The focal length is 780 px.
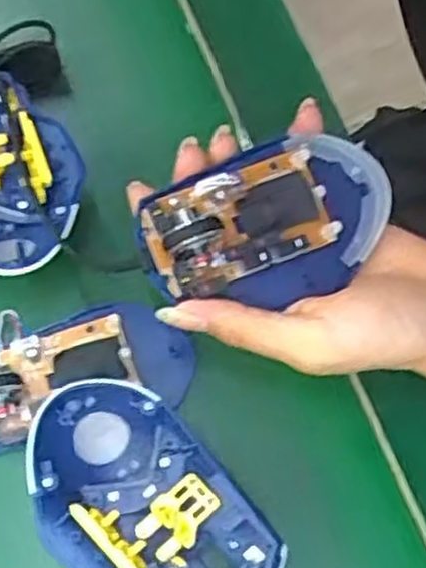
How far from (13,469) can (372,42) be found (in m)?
1.147

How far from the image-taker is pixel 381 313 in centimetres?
33.1

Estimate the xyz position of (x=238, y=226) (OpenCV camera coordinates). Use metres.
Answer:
(0.010, -0.024, 0.348)

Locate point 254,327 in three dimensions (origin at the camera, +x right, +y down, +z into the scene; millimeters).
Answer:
(17, 19, 330)

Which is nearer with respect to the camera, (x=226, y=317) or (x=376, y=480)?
(x=226, y=317)

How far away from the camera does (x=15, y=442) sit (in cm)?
35.5

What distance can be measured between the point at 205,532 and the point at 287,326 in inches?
3.86

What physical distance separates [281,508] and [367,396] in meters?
0.067

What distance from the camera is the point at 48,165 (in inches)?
14.97

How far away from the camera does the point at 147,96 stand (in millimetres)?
452

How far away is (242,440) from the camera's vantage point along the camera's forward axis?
1.241ft

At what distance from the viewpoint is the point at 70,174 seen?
0.378 m

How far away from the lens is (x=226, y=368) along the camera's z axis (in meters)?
0.385

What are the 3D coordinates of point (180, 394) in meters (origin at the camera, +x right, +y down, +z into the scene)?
(-0.016, 0.054, 0.377)

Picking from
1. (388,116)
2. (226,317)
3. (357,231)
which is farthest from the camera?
(388,116)

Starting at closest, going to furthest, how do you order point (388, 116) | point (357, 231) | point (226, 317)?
point (226, 317)
point (357, 231)
point (388, 116)

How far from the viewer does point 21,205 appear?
39.5 centimetres

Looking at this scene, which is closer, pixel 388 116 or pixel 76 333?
pixel 76 333

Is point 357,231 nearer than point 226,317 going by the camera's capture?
No

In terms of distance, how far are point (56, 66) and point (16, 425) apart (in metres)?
0.199

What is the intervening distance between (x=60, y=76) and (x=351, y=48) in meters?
0.981

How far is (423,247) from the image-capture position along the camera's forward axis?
0.368 metres

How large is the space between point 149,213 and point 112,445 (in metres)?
0.107
